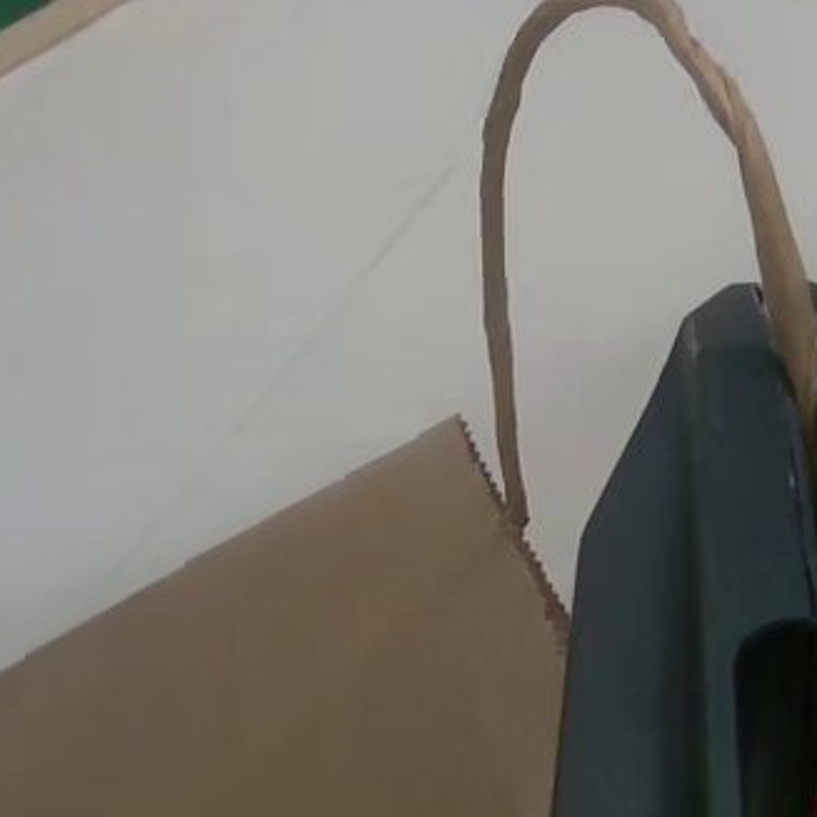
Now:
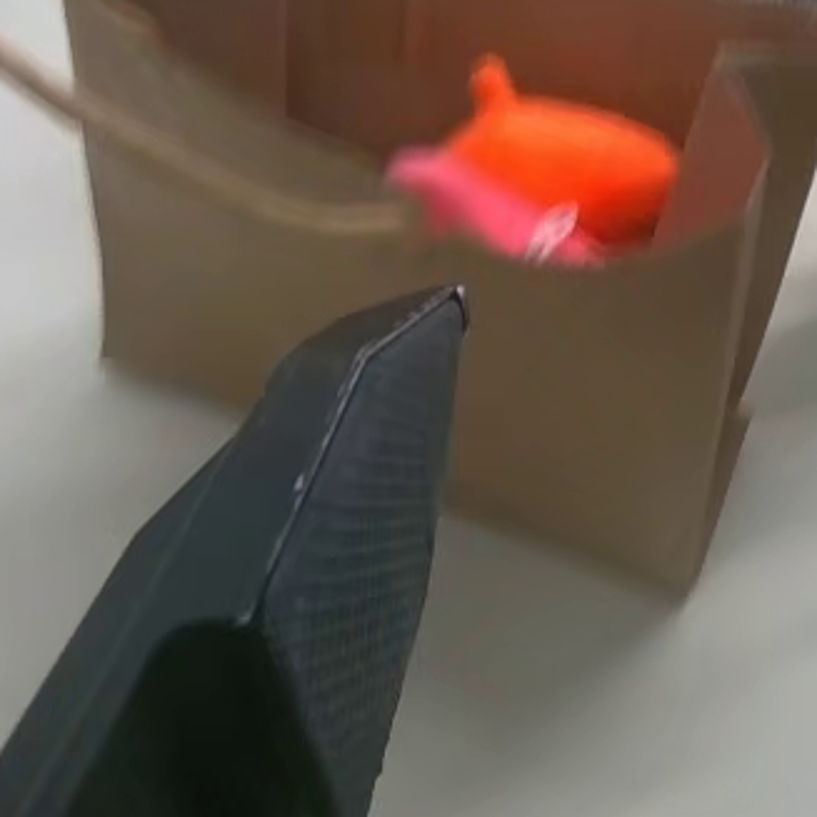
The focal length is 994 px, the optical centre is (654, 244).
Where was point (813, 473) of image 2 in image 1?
out of view
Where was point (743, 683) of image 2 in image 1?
out of view
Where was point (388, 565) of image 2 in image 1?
on the gripper
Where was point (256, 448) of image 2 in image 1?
on the gripper
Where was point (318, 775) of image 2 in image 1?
on the gripper
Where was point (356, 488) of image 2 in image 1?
on the gripper
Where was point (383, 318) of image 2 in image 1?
on the gripper
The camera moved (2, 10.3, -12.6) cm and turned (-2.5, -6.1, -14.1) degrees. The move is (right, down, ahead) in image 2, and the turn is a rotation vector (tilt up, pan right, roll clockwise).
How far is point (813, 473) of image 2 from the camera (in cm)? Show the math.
In image 1: out of view, so can't triangulate
Depth: about 32.9 cm
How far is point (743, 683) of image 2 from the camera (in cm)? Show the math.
In image 1: out of view, so can't triangulate
Depth: about 27.3 cm
